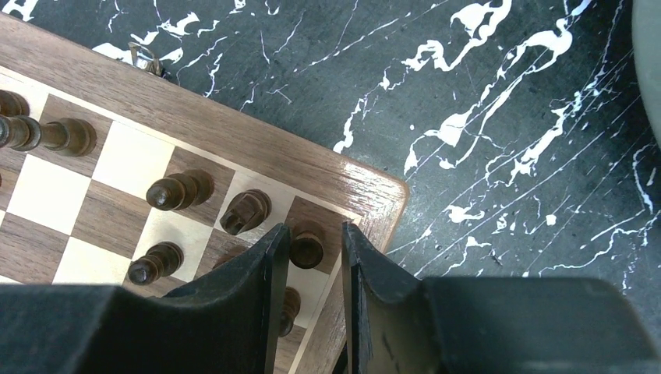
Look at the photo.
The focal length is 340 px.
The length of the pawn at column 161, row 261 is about 26 millimetres.
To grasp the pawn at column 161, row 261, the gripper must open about 12 millimetres.
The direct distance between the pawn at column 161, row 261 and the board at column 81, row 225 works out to 48 millimetres.
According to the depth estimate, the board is 159 millimetres from the camera.
